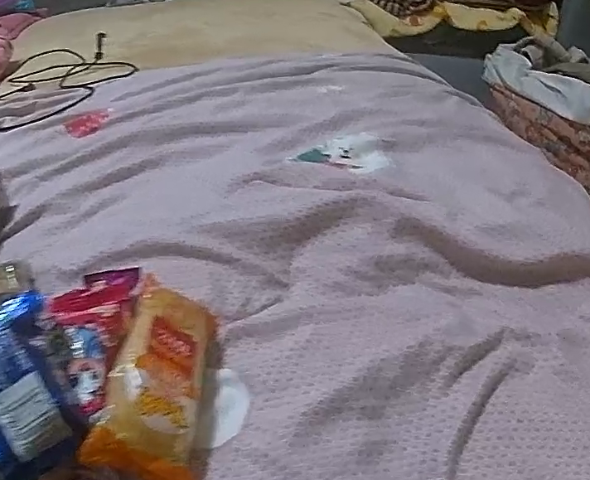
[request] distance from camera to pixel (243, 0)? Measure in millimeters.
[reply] about 1430 millimeters
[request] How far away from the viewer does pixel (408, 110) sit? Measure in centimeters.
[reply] about 52.0 centimeters
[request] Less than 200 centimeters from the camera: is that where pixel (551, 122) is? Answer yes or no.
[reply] yes
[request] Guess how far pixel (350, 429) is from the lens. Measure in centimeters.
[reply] about 21.0 centimeters
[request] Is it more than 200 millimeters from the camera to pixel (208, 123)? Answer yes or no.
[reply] yes
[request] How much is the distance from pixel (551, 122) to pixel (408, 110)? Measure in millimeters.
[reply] about 923 millimeters
